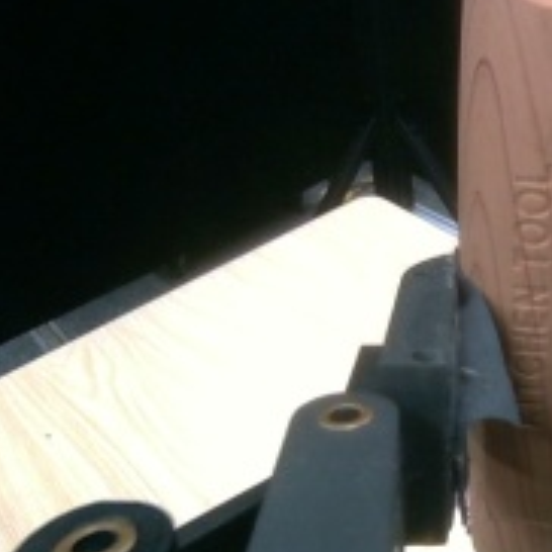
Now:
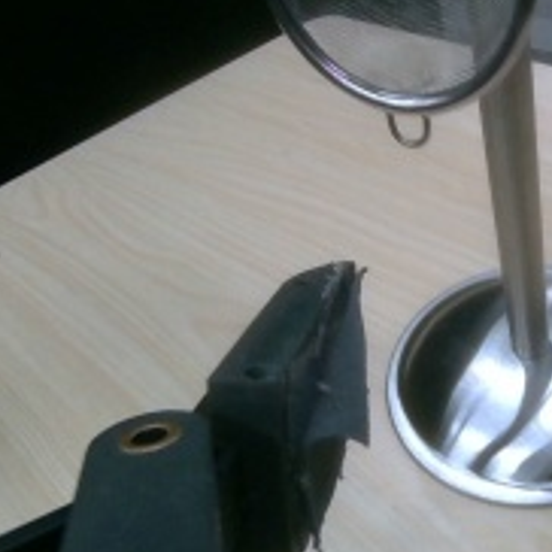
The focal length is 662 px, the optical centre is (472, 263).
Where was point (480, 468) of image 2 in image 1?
out of view
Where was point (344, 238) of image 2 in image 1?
hidden
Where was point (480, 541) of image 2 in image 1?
out of view
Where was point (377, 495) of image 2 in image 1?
out of view
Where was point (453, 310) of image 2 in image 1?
out of view
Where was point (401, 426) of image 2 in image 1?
out of view
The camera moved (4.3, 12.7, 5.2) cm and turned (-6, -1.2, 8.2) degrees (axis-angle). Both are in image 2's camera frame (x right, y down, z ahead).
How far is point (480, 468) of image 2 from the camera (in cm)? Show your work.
In image 1: out of view, so can't triangulate
Depth: about 29.0 cm
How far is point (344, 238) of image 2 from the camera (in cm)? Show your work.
In image 1: hidden, so can't triangulate
Depth: about 42.3 cm
